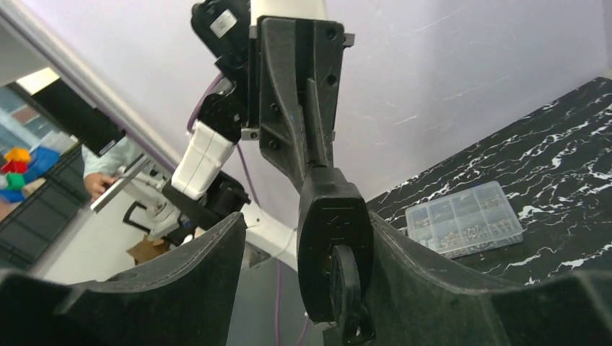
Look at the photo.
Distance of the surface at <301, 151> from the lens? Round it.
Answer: Somewhere near 0.19 m.
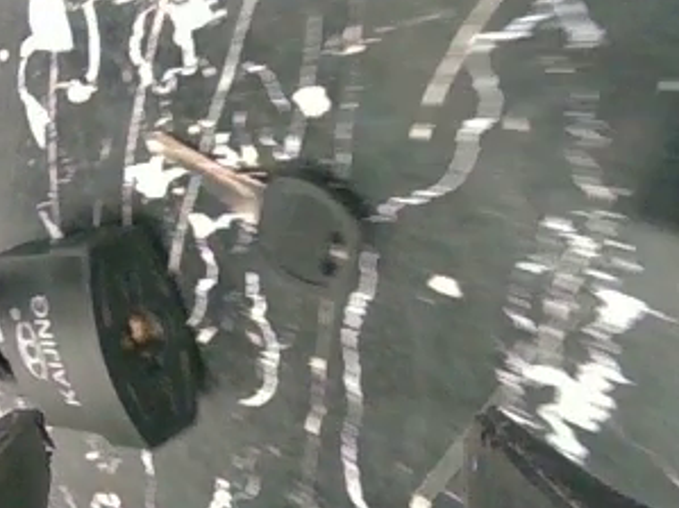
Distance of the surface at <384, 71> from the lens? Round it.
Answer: Somewhere near 0.20 m.
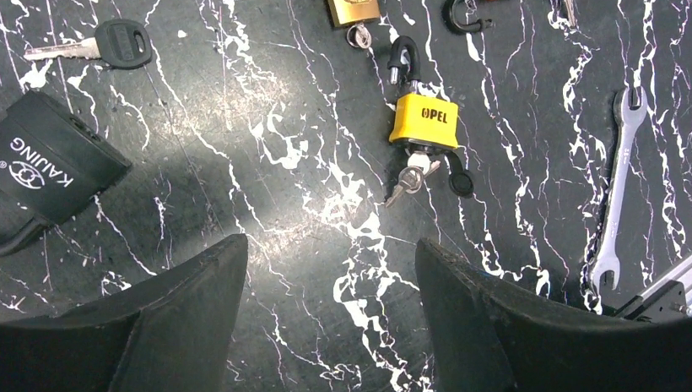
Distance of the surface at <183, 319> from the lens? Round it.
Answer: Somewhere near 0.09 m.
